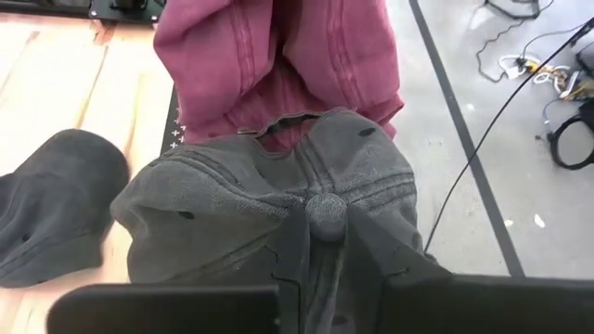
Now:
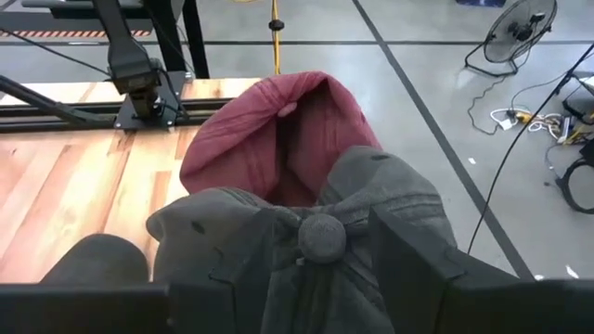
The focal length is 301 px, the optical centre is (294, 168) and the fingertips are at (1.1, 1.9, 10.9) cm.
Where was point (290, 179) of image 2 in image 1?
[286, 66]
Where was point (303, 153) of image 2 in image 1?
[305, 45]
